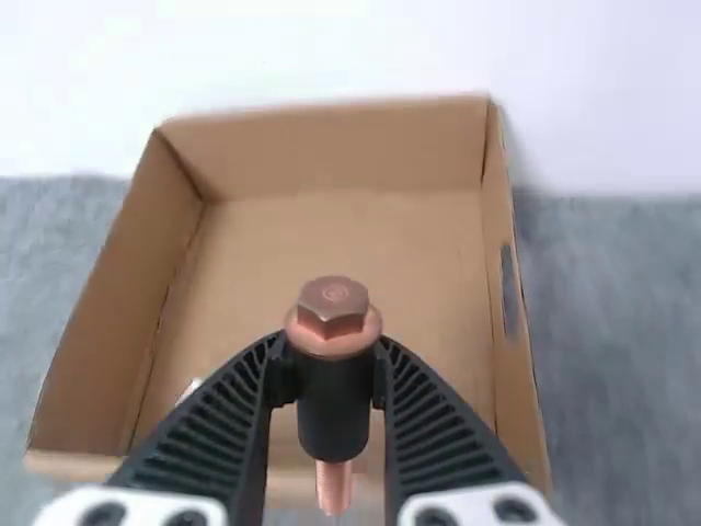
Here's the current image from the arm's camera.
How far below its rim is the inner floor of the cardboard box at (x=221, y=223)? Approximately 62 mm.
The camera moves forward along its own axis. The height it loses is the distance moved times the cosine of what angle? Approximately 36°.
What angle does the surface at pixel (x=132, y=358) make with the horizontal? Approximately 88°.
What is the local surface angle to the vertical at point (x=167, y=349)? Approximately 66°.
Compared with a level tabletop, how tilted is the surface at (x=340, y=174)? Approximately 81°.
